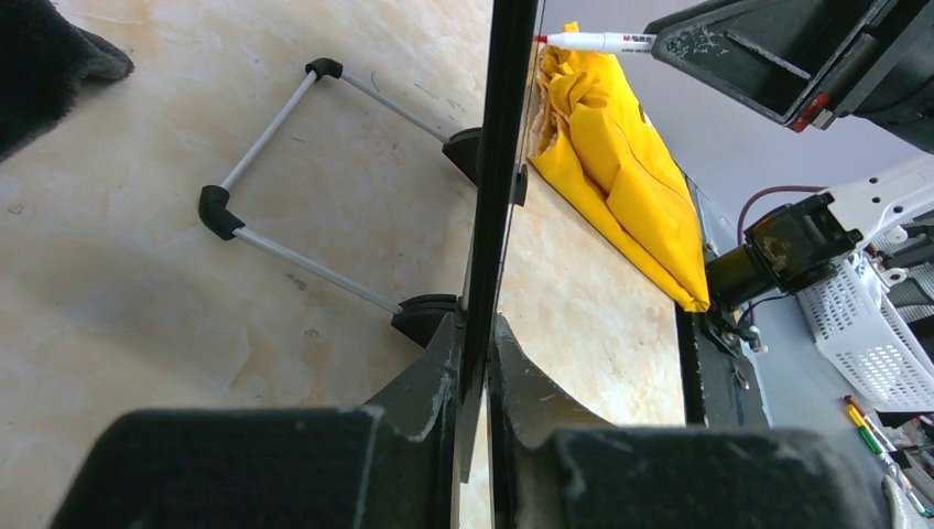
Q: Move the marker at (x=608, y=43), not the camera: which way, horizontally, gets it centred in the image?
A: Left
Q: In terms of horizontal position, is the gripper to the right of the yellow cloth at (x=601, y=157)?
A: No
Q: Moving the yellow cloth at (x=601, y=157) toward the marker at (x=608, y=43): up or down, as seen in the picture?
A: Up
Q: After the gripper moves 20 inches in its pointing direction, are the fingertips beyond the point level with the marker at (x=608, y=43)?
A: Yes
